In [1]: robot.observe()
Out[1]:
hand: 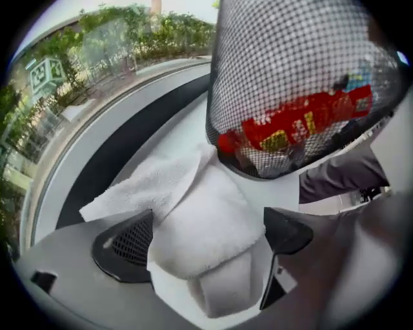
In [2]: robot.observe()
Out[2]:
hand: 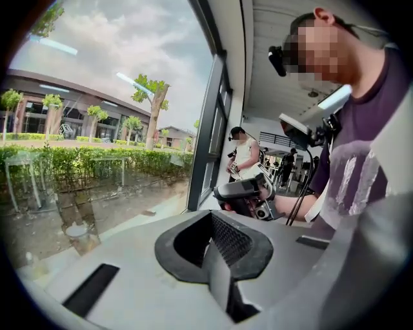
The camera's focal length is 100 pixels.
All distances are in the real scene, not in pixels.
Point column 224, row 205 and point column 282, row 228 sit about 14.1 cm from each other.
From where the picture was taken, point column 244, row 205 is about 19.1 cm away.
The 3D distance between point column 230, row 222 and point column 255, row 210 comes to 15.3 cm.
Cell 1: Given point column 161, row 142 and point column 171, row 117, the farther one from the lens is point column 171, row 117.
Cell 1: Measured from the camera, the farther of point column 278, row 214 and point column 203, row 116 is point column 203, row 116.
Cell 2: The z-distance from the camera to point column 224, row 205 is 19.4 cm.
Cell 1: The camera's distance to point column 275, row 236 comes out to 7.6 cm.
